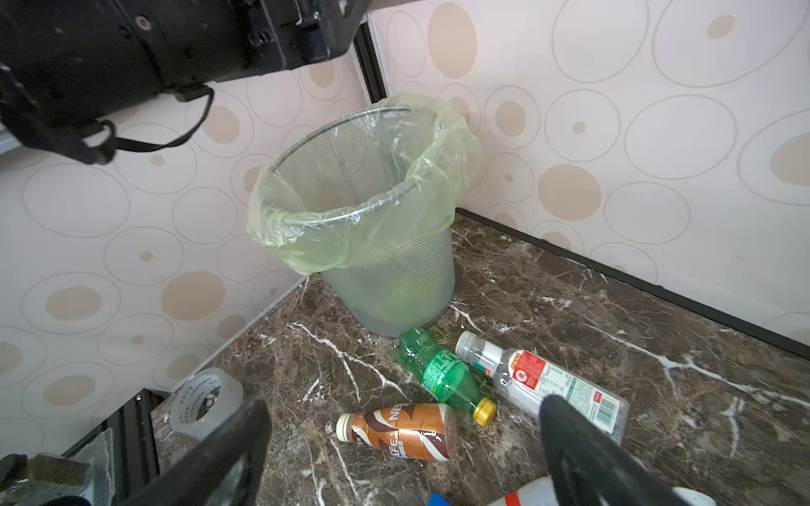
Input: If you cut the photo vertically between the cream cap at (344, 428) and the yellow cap at (484, 412), would the yellow cap at (484, 412) be on the right-hand piece?
Output: Yes.
Input: From the camera's angle, does the cream cap at (344, 428) head right if it's pushed away from the yellow cap at (484, 412)?
Output: No.
